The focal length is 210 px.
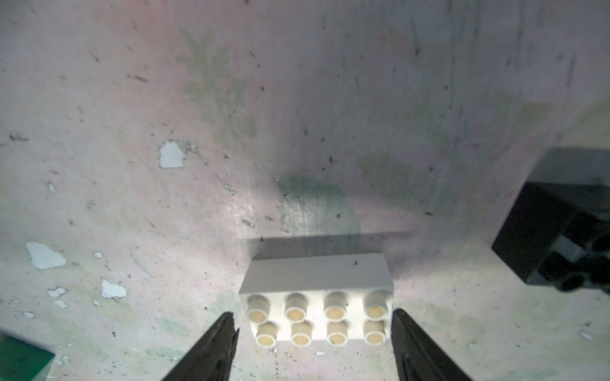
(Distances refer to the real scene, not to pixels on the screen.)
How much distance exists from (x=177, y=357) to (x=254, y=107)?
17.0cm

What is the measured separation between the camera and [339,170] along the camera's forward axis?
0.276ft

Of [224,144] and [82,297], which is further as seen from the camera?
[82,297]

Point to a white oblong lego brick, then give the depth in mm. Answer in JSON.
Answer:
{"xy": [317, 297], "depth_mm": 88}

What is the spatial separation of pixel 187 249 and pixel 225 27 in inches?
3.56

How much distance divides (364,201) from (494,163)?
4.9 cm

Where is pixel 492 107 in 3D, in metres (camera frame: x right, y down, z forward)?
(0.062, -0.028, 0.072)

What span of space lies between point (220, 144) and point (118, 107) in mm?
38

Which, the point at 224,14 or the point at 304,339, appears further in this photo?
the point at 304,339

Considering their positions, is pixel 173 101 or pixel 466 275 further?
pixel 466 275

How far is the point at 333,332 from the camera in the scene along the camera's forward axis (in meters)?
0.092

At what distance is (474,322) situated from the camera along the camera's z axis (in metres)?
0.119

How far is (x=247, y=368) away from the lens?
151 millimetres

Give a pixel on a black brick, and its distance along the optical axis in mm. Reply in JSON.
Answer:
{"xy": [554, 224], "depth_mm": 73}

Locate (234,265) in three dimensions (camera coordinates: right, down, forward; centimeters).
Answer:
(-3.7, 3.3, 10.9)

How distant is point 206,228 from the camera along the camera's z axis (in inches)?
3.93

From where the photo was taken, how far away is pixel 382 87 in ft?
0.233

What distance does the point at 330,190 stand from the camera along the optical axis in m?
0.088

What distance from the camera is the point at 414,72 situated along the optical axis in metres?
0.069
